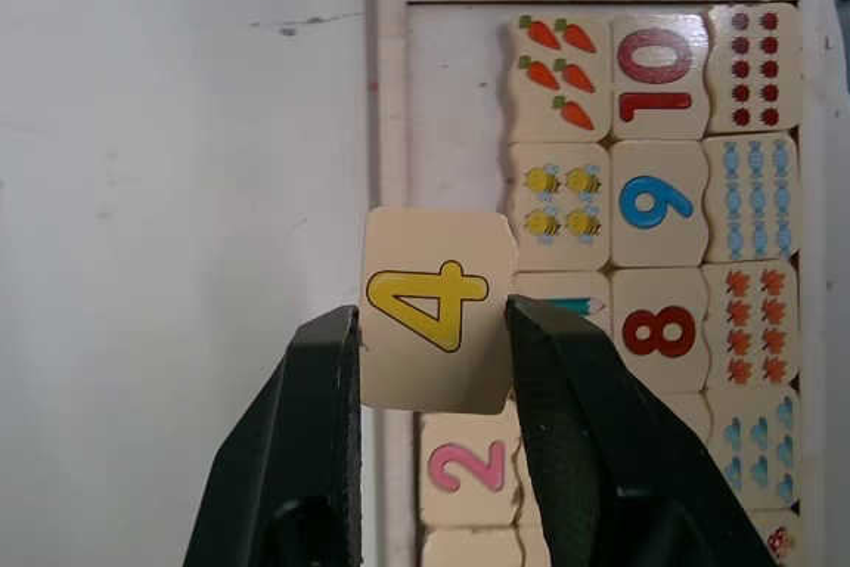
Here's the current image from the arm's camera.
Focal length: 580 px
Prompt: Which side should I shove the small wooden tile near [560, 74] from, right or left, so it slides out of the frame across the more distant side edge?
Response: Right.

Prompt: If I poke the small wooden tile near [560, 74] on its right side, will it slide toward the centre of the photo?
Response: Yes.

